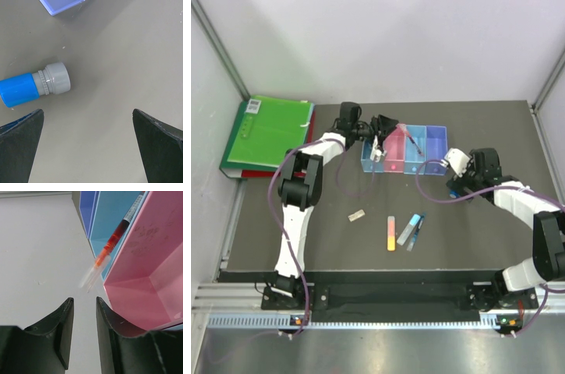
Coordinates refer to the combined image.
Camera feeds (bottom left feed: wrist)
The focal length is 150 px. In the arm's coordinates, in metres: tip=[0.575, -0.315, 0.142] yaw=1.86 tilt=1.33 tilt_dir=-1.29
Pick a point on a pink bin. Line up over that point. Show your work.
Pink bin: at (158, 248)
Going straight down, the gripper lands at: (177, 282)
Gap right in the image ≈ -0.020 m
Gap up in the image ≈ 0.036 m
Image right, in the arm's axes = (cos(yaw), sin(yaw)) = (cos(1.86), sin(1.86)) = (-0.285, 0.958)
Image up, in the arm's axes = (-sin(yaw), cos(yaw)) = (-0.958, -0.285)
Move = gap right * image right + gap up * image up = -0.020 * (-0.285, 0.958) + 0.036 * (-0.958, -0.285) = (-0.029, -0.029) m
New position = tip + move = (0.575, -0.315) + (-0.029, -0.029) = (0.546, -0.344) m
Distance to move = sqrt((-0.029)^2 + (-0.029)^2) = 0.041 m
Lined up to begin with (within 0.02 m)? 0.041 >= 0.02, so no
